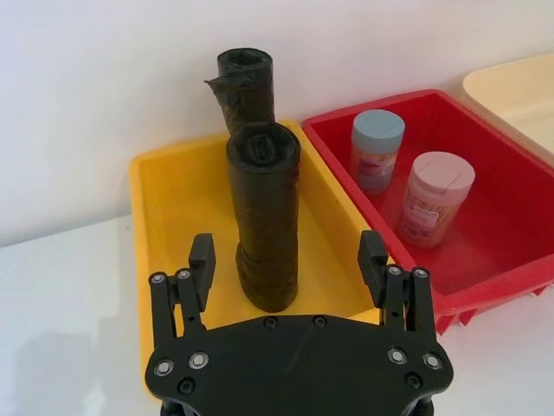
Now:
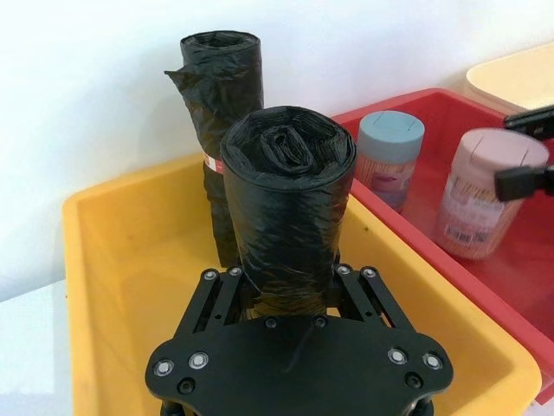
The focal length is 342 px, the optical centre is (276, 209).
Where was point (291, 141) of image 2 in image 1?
[266, 144]
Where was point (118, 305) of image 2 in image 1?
[162, 237]
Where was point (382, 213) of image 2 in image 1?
[351, 192]
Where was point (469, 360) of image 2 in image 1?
hidden
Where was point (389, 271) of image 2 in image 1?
[347, 233]
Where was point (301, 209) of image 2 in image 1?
[262, 186]
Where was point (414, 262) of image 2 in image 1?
[361, 228]
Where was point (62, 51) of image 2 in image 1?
[137, 58]
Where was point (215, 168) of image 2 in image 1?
hidden
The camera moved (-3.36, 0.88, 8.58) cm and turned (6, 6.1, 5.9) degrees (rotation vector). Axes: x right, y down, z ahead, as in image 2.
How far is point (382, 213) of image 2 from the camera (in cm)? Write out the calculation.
In image 1: (351, 192)
Lens distortion: small
Without the rotation = (351, 192) rotated by (-6, -6.1, -5.9) degrees = (313, 222)
Disparity in x = 313 - 382 = -69 px
Pixels from centre = 313 - 276 = 37 px
Depth = (focal length × move right - pixels from centre × move ahead) / disparity = (342 × (-3.36) - 37 × 8.58) / (-69) = (-1149.12 - 317.46) / (-69) = -1466.58 / (-69) = 21.3 cm
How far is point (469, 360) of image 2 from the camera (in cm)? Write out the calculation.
In image 1: hidden, so can't triangulate
Estimated depth ≈ 16.1 cm
